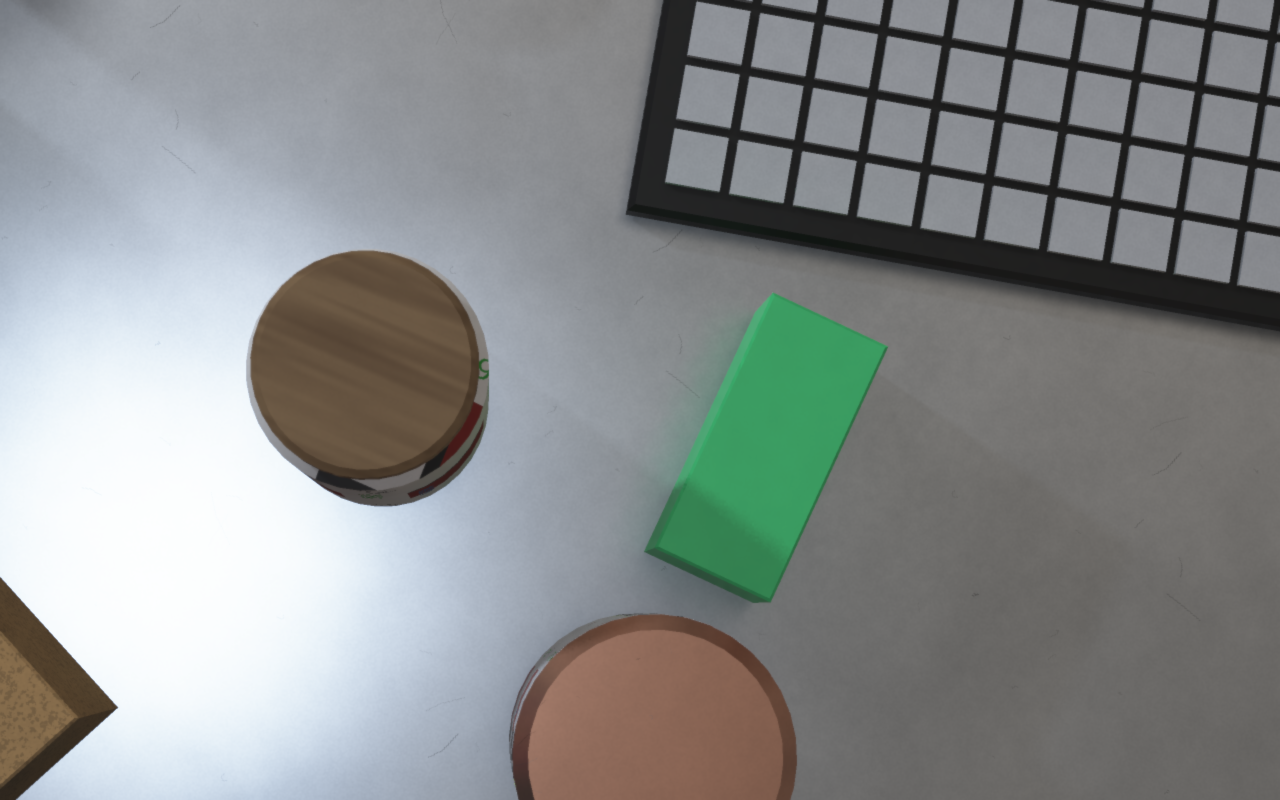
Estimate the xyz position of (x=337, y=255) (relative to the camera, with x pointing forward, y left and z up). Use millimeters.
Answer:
(772, 75, 36)

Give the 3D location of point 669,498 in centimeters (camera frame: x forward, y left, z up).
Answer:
(91.2, -0.9, -2.9)

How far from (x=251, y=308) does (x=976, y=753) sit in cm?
25.0

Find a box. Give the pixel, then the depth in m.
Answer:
(766, 449), 0.862 m

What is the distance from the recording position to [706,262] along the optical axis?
0.924 meters

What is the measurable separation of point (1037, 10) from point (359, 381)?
10.32 inches

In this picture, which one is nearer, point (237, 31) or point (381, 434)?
point (381, 434)

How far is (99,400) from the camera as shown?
913 mm

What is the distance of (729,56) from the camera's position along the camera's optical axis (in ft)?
2.991

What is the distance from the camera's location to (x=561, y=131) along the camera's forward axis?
3.034 ft

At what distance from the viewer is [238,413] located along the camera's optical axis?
0.915 meters

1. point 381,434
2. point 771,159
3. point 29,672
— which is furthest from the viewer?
point 771,159

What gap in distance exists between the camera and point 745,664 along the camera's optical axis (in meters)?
0.808

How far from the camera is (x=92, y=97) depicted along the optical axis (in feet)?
3.014

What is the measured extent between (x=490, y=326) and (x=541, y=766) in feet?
0.545

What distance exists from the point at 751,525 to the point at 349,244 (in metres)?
0.153

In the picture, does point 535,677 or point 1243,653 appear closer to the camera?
point 535,677

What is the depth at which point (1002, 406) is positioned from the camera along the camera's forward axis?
0.926 metres
